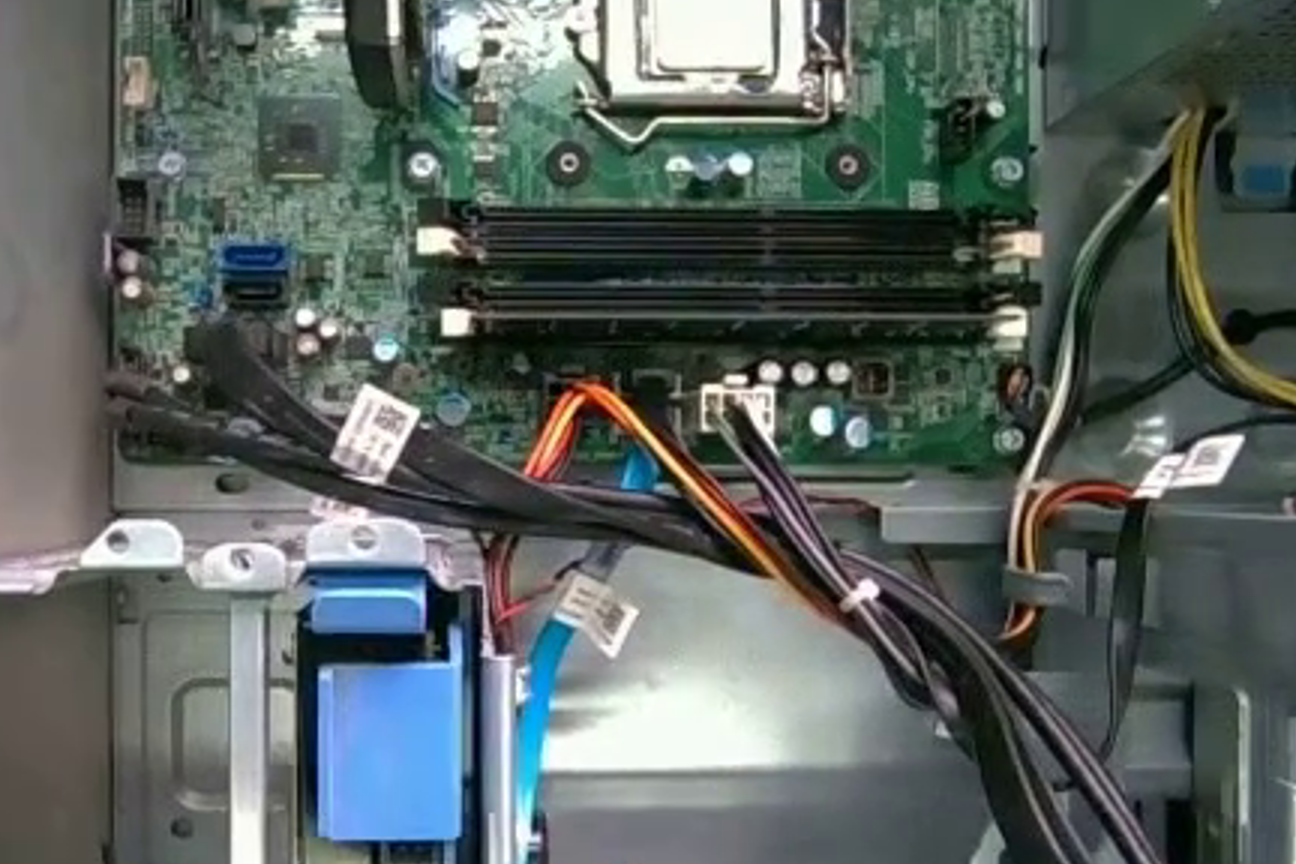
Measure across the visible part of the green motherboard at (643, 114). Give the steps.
True size: about 24.3 cm
Edge pixels: (121, 114), (1027, 114)
Size in pixels = 1027 - 121 = 906 px
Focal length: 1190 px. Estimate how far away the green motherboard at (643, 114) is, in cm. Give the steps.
Distance from the camera = focal length * true size / size in pixels = 1190 * 24.3 / 906 = 31.9 cm
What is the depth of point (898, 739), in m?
0.34
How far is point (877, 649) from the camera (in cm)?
26.1
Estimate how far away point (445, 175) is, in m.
0.32
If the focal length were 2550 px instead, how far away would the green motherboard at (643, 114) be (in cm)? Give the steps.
Distance from the camera = focal length * true size / size in pixels = 2550 * 24.3 / 906 = 68.4 cm
